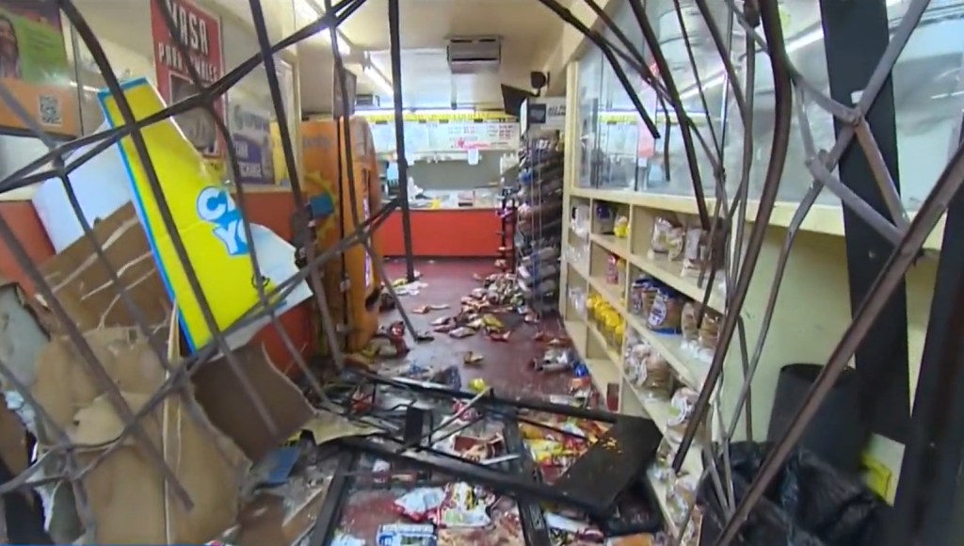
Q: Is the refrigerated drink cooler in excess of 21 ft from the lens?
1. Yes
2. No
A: 2
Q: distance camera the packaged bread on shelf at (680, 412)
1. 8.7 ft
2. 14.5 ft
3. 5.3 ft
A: 1
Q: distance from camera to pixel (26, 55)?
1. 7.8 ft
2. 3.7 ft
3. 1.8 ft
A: 1
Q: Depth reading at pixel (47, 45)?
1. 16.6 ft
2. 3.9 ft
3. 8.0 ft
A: 3
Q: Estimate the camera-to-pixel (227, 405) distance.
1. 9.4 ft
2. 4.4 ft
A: 1
